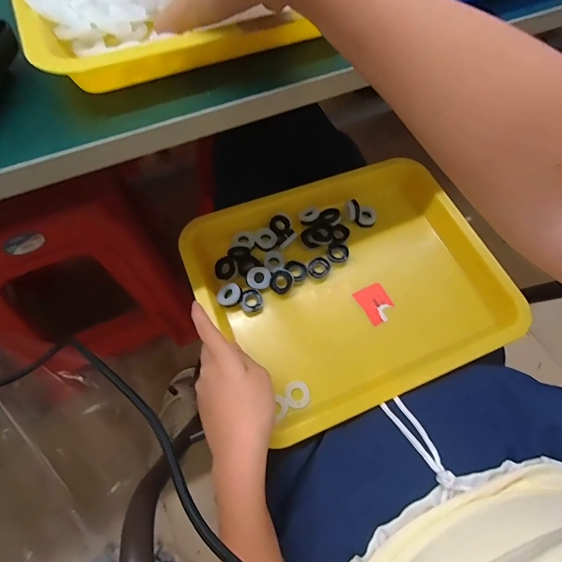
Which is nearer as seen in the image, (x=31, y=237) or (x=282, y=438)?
(x=282, y=438)

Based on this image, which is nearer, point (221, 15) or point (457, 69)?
point (457, 69)

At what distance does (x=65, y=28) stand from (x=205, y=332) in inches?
10.44

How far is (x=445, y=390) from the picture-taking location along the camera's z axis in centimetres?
34.1

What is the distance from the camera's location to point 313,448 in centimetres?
32.7

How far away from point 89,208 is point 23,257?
12.3 cm

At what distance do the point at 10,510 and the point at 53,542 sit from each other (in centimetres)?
10.0

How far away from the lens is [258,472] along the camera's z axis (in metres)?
0.27

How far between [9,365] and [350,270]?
0.63 m

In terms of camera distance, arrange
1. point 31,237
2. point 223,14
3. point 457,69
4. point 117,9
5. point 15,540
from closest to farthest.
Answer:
point 457,69
point 223,14
point 117,9
point 31,237
point 15,540

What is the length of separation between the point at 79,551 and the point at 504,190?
879 mm

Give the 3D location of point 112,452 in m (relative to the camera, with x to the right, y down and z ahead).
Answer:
(-0.329, 0.333, 0.690)

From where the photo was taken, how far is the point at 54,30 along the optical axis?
0.879ft

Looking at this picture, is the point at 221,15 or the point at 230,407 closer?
the point at 221,15

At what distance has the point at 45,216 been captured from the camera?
0.51 metres

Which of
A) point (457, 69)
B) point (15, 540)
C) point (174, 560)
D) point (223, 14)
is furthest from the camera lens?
point (174, 560)

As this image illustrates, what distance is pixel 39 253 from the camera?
0.53 m

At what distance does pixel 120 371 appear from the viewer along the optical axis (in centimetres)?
78.5

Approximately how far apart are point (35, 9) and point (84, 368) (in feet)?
1.86

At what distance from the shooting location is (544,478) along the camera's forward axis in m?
0.28

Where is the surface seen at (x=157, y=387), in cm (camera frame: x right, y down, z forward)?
(-28.8, 24.7, 82.6)

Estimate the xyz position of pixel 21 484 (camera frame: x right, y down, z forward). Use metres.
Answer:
(-0.457, 0.358, 0.623)

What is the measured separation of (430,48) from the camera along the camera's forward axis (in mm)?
171
